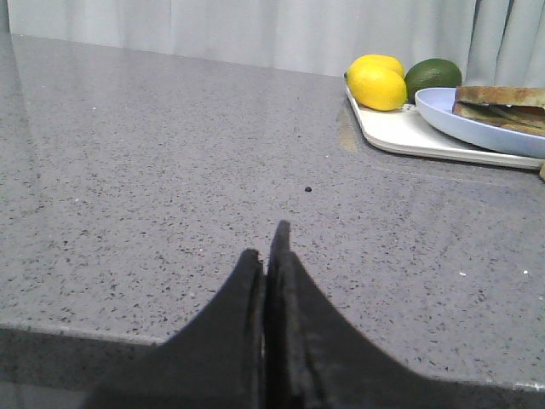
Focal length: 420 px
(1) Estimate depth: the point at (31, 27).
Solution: Its depth is about 745 mm.
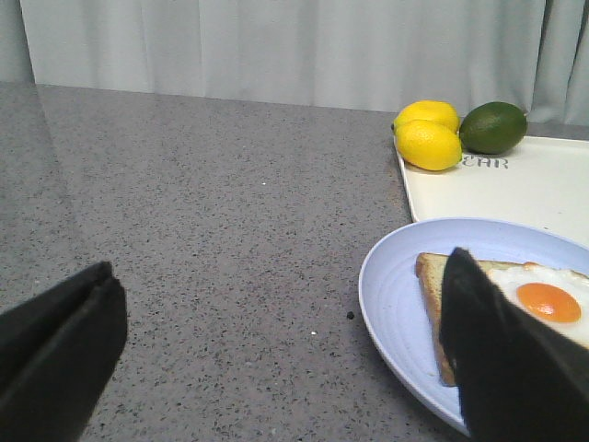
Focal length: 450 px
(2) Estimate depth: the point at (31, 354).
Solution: Its depth is about 69 mm.
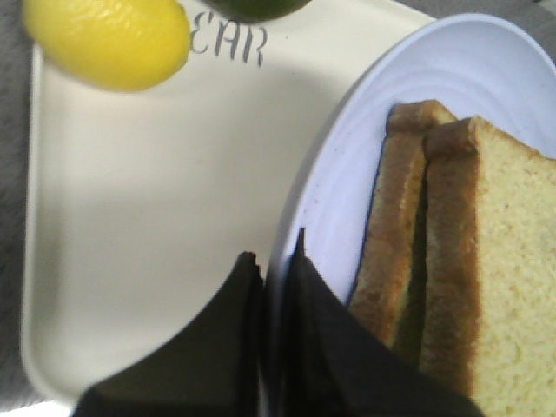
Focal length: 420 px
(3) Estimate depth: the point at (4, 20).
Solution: Its depth is about 215 mm.
